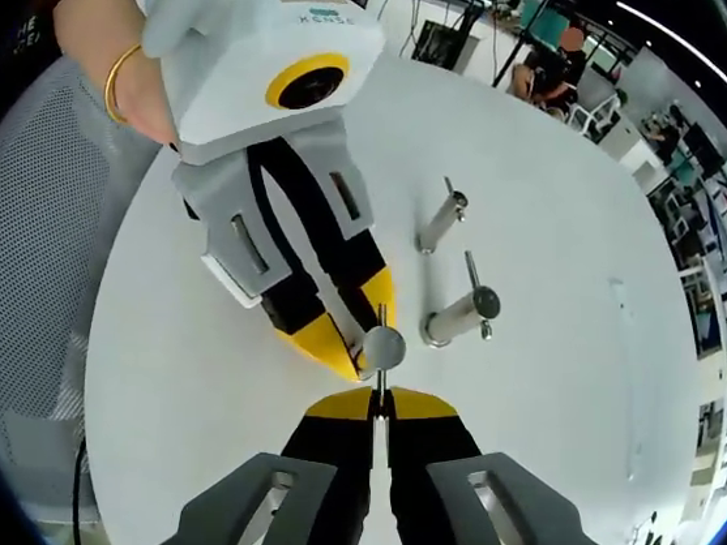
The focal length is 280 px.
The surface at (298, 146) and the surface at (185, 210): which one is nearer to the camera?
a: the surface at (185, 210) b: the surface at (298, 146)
b
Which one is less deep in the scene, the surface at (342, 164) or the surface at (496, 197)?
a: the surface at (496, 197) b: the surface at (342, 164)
b
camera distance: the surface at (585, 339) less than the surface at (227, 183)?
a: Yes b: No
b
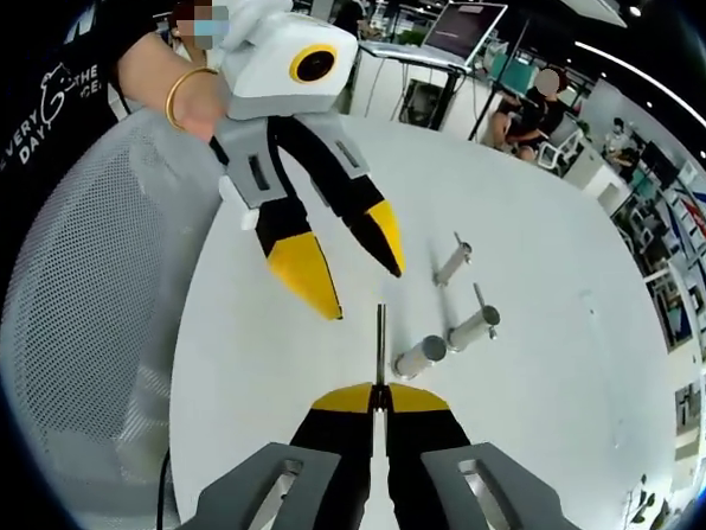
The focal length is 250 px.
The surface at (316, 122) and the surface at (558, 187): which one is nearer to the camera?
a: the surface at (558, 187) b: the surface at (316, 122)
b
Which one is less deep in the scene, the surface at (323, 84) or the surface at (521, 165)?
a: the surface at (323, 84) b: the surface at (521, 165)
a
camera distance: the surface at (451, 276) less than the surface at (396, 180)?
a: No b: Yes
b
